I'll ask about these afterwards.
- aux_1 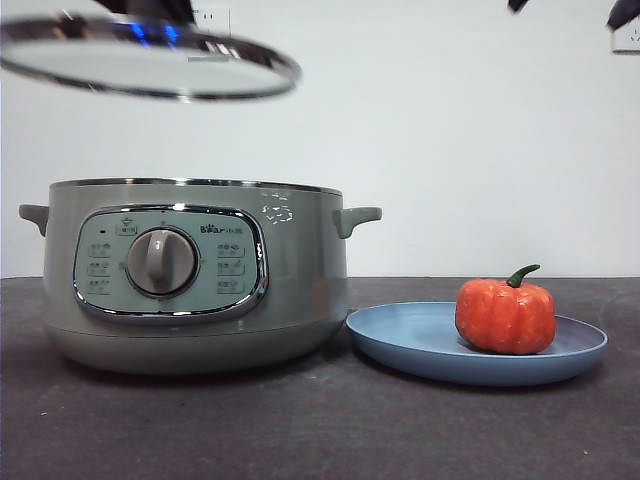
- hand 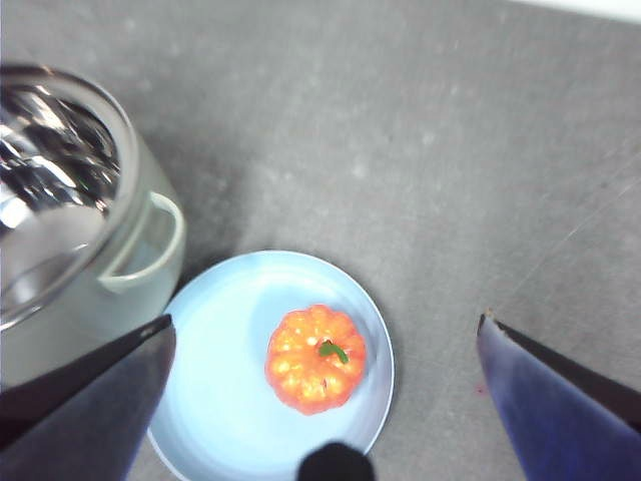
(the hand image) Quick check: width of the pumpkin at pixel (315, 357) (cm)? about 7.3 centimeters
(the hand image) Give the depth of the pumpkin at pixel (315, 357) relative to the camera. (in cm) about 33.4 centimeters
